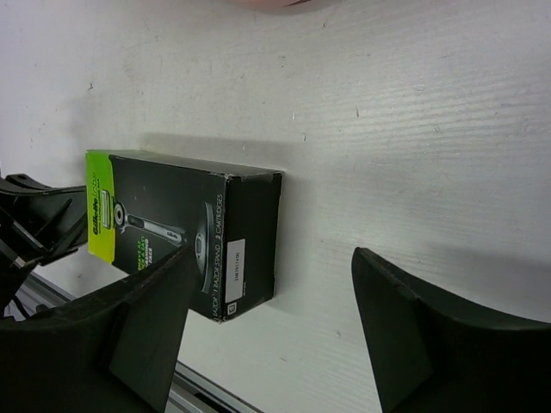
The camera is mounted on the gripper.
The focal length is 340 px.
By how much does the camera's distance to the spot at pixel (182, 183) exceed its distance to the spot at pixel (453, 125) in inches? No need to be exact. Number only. 2
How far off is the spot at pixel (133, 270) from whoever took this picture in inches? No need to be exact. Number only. 11
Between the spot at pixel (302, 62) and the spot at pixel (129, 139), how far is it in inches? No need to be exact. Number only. 9
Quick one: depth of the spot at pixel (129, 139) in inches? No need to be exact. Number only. 14
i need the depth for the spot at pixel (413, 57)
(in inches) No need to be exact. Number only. 7
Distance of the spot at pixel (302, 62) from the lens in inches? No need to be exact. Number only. 8
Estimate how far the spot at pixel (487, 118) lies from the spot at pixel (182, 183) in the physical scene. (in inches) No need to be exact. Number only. 7
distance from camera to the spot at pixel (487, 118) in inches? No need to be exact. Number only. 6
